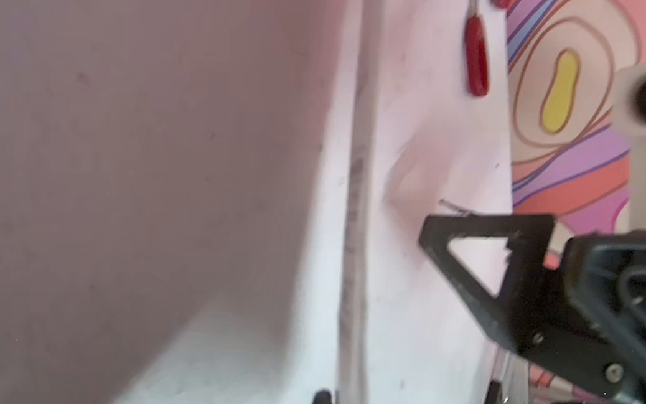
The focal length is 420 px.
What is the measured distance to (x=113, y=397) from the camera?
3.78 inches

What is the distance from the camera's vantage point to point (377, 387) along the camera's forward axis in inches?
8.36

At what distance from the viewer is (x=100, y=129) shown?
87 millimetres

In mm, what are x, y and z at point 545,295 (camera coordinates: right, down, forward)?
(114, 45, 215)

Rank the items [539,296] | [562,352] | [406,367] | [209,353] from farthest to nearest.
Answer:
[406,367] > [539,296] > [562,352] > [209,353]

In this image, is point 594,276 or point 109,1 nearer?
point 109,1

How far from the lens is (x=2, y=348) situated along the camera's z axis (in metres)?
0.077

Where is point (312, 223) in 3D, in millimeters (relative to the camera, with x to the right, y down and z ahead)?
(-3, 7, 155)

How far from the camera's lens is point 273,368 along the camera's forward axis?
0.467ft

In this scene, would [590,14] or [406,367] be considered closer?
[406,367]

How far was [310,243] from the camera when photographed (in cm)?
15.5

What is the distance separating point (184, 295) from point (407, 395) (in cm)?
18.2

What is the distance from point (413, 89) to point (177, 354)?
171mm

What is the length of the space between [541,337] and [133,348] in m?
0.187

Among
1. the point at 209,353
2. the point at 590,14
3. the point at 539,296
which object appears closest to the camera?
the point at 209,353

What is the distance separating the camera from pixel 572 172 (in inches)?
20.32

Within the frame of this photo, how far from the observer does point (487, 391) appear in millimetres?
440

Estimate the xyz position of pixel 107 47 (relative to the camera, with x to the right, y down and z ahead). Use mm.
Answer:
(-45, -30, 87)

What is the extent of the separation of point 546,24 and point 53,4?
0.504m

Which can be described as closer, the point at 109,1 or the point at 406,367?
the point at 109,1

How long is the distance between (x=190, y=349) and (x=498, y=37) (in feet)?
1.237

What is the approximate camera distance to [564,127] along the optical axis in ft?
1.627
